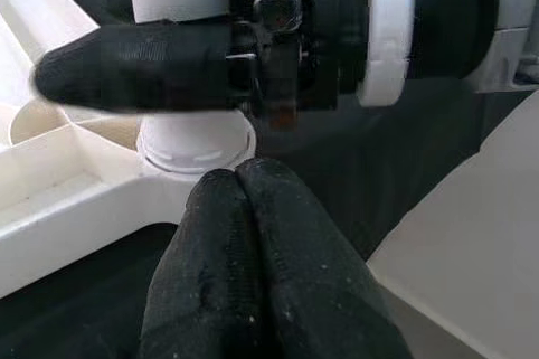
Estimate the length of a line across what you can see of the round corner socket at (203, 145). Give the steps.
Physical size ≈ 4.3 cm
Endpoints: (138, 149), (253, 143)
Size in pixels = √((253 - 138)² + (149 - 143)²) = 115 px
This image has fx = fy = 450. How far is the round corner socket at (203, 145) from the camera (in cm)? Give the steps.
Distance from the camera = focal length · physical size / size in pixels = 450 · 4.3 / 115 = 16.8 cm
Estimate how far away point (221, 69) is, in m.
0.123
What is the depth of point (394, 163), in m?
0.235
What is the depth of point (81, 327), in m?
0.156
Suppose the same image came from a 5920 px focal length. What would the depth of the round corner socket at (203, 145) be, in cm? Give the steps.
Distance from the camera = focal length · physical size / size in pixels = 5920 · 4.3 / 115 = 221.4 cm
